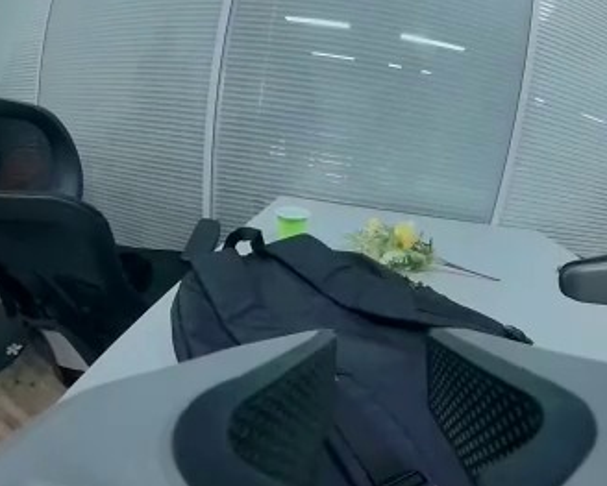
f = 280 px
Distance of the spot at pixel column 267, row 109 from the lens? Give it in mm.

Approximately 904 mm.

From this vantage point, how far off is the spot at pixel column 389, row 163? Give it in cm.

Approximately 88.8 cm.

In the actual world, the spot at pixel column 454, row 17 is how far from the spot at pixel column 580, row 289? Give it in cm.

Approximately 98.0 cm.

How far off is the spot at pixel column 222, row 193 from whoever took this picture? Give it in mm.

It's 1056 mm away.

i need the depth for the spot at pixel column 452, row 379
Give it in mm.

Somewhere near 79 mm.

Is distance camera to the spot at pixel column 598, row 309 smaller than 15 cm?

no

